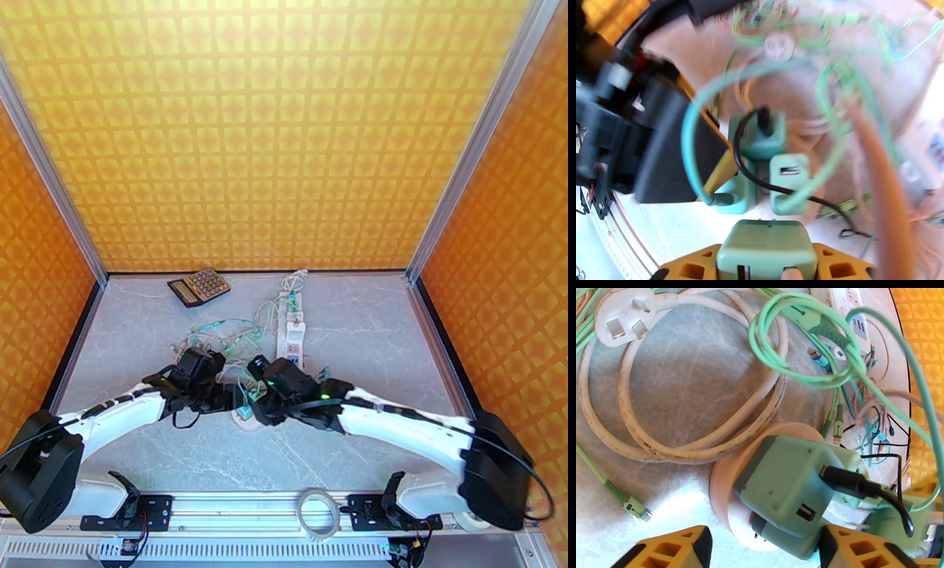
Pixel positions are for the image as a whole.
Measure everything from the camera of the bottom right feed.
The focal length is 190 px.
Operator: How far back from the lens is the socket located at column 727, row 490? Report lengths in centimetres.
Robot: 10.5 cm.
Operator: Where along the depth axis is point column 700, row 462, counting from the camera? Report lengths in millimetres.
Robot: 101 mm.
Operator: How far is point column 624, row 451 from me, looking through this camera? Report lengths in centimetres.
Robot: 8.5 cm.
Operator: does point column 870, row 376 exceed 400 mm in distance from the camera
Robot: No.
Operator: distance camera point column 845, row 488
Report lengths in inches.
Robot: 2.7 in.
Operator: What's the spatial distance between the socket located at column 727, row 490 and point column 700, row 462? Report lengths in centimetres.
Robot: 2.2 cm.
